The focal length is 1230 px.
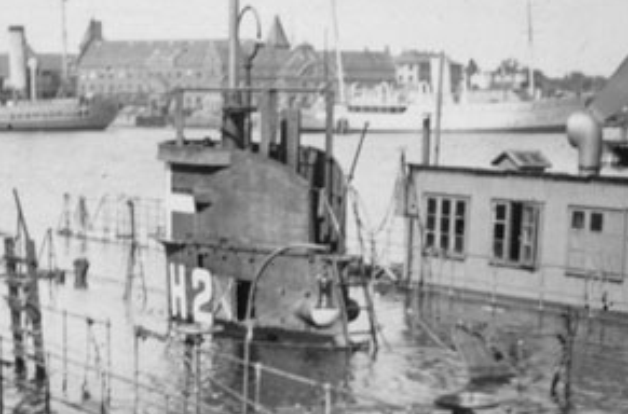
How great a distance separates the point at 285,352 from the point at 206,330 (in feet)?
11.1

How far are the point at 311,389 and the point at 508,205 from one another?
37.4 feet

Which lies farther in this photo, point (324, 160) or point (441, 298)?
point (441, 298)

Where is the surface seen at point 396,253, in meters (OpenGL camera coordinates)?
(3.42, -1.96, -52.02)

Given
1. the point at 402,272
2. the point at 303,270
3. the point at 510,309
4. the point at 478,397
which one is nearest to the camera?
the point at 478,397

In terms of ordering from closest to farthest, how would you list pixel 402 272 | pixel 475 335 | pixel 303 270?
pixel 475 335 → pixel 303 270 → pixel 402 272

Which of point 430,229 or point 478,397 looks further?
point 430,229

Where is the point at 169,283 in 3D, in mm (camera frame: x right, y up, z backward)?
(-3587, -1898, -30375)

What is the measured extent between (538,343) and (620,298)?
13.5ft

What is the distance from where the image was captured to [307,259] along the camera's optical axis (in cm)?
2701

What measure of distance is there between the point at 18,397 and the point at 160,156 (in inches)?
351

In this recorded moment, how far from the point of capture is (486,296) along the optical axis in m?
34.1

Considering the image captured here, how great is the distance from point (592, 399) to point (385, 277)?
15031 millimetres

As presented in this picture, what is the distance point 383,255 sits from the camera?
152 feet

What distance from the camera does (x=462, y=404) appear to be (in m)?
15.0

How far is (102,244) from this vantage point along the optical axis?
50453mm

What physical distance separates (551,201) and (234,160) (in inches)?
365

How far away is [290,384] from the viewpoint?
24.5m

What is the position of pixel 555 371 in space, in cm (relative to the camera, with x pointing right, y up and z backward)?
(474, -326, -2454)

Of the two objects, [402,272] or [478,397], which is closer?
[478,397]

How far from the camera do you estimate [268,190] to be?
27734 millimetres

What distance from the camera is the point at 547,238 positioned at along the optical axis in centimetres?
3296

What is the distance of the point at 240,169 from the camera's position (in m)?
27.9
